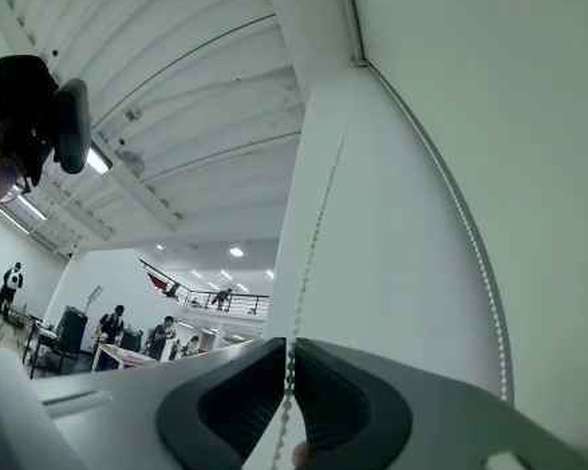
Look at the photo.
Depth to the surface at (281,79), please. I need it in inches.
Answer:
Roughly 37.9 in from the viewpoint.
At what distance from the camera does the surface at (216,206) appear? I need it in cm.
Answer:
192.5 cm, roughly.
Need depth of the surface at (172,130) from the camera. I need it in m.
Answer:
I'd say 1.267 m.
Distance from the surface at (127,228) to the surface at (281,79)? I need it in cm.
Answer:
Roughly 286.4 cm.
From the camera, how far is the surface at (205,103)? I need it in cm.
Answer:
Maybe 110.3 cm.
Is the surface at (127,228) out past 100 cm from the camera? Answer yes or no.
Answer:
Yes
